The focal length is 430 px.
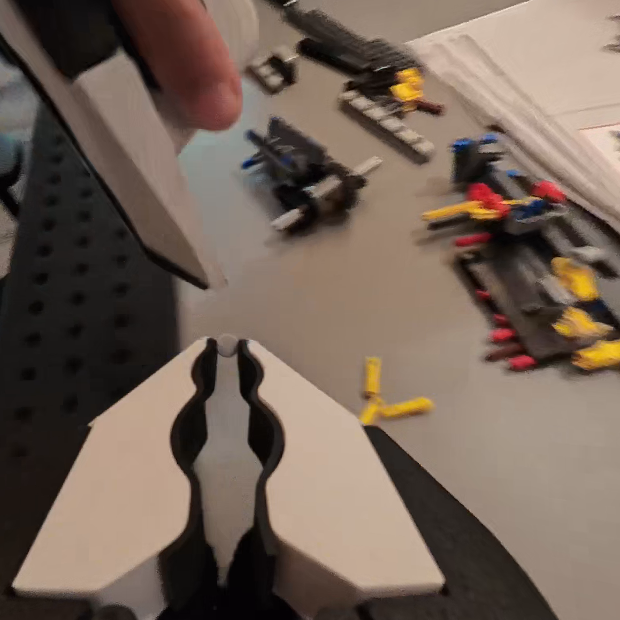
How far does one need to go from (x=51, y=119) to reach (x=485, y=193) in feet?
0.987

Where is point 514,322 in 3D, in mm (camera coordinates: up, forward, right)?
(-10, 222, 91)

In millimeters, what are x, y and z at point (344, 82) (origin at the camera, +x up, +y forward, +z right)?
(161, 365, 18)

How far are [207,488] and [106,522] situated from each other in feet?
0.406

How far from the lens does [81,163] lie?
0.288 metres

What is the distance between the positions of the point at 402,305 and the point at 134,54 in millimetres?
168

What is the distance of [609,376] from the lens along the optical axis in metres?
0.213

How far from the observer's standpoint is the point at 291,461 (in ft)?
0.271

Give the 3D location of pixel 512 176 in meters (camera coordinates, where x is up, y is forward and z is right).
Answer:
(0.069, 0.284, 0.107)

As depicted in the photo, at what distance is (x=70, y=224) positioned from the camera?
255 millimetres

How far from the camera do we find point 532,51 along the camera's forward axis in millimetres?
366

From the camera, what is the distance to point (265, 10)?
0.444m

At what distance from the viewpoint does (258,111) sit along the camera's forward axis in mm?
352

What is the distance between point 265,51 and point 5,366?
0.332m

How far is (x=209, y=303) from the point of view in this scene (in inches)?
9.55

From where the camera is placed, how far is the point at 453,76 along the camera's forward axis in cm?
35.6
